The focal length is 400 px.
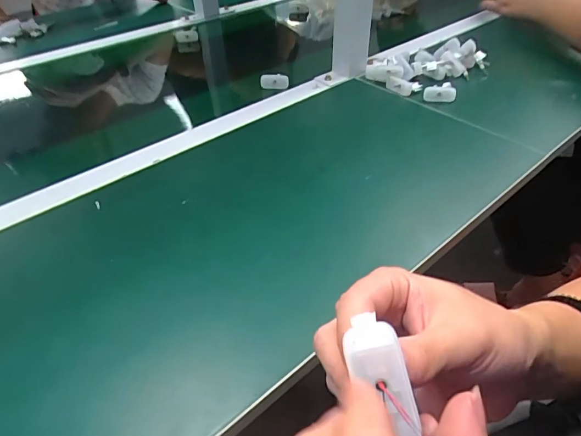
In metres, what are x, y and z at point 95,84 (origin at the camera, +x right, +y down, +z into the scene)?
(-0.430, -0.295, 0.890)

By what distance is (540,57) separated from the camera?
64.9 cm

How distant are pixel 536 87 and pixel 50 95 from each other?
939mm

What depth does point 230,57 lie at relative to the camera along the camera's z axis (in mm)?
1164

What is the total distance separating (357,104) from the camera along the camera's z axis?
598mm

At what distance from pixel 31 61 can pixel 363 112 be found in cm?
66.3

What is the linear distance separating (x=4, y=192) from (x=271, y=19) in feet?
2.99

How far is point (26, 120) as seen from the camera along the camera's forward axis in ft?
3.51

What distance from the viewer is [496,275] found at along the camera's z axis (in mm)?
1100

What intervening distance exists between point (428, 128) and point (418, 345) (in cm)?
49.5

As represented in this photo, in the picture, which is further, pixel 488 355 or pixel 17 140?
pixel 17 140

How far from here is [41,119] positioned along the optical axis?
107.6 cm

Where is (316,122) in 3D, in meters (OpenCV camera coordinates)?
(0.038, -0.140, 0.590)

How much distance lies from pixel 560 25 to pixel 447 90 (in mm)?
310

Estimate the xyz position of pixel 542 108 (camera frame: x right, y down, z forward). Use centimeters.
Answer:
(36.3, -15.8, 58.1)

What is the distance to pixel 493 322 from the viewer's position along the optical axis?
0.647 ft

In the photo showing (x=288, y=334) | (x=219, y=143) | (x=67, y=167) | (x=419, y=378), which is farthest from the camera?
(x=67, y=167)

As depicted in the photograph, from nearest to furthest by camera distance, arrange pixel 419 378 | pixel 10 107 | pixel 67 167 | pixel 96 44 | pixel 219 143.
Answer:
pixel 419 378
pixel 219 143
pixel 96 44
pixel 10 107
pixel 67 167

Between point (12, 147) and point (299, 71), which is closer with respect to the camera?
point (299, 71)

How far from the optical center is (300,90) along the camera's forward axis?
1.990 feet

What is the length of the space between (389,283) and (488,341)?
0.170 feet

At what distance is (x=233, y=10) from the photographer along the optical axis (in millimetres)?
877

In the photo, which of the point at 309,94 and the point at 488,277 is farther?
the point at 488,277
